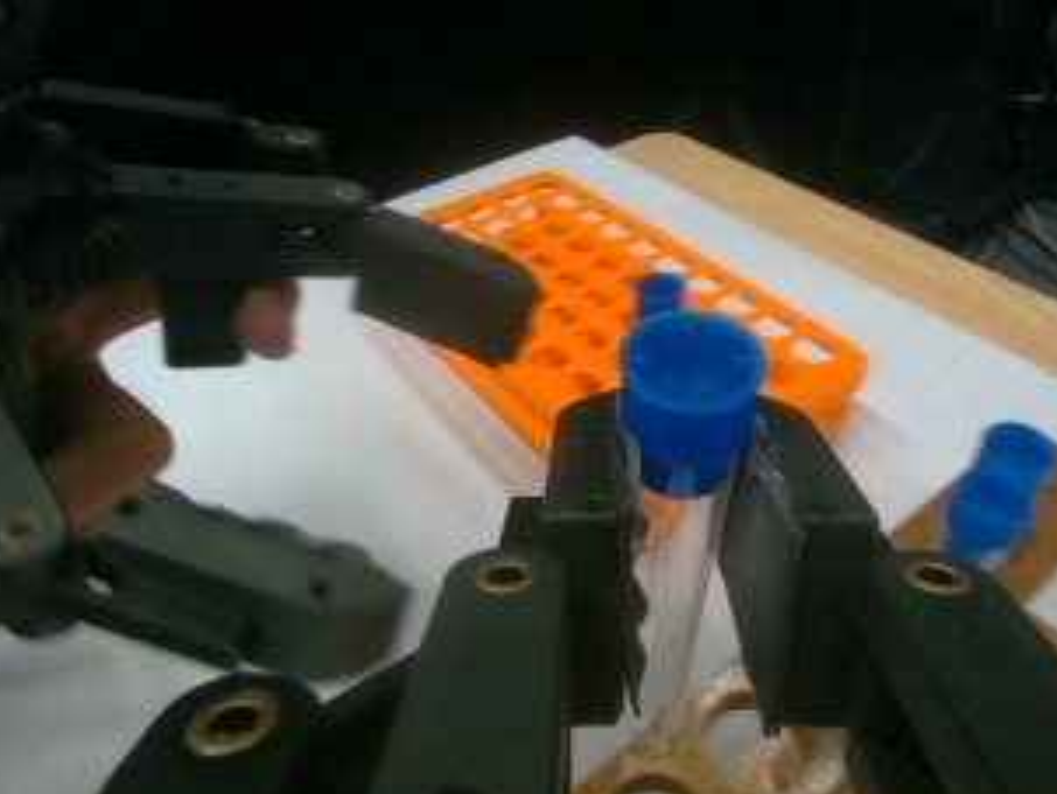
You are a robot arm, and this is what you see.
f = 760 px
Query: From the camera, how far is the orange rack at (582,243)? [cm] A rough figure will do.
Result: It's about 40 centimeters away.
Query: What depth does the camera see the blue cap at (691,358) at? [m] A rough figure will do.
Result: Somewhere near 0.08 meters.
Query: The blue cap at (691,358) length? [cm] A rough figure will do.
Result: It's 2 centimeters long.
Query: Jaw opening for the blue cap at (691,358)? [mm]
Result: Close to 13 millimeters.
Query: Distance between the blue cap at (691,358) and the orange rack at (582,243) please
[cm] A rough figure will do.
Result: That's roughly 33 centimeters.
